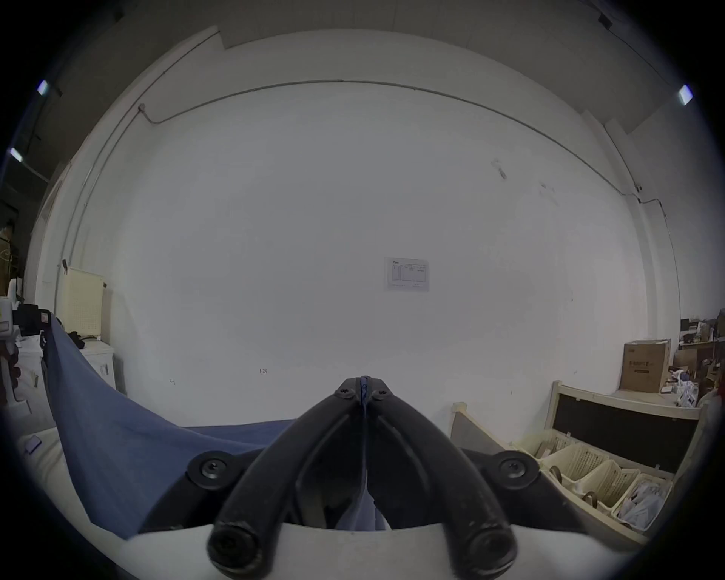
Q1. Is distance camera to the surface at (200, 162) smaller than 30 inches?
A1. No

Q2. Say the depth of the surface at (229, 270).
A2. Around 38.6 inches

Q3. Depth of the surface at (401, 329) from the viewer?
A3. Around 39.5 inches

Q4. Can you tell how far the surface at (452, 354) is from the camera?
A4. Around 39.4 inches

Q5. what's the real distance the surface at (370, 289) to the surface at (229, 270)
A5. Around 29.3 inches

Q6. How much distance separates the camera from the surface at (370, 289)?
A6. Around 40.2 inches

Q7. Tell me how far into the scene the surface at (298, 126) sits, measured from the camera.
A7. Around 44.5 inches

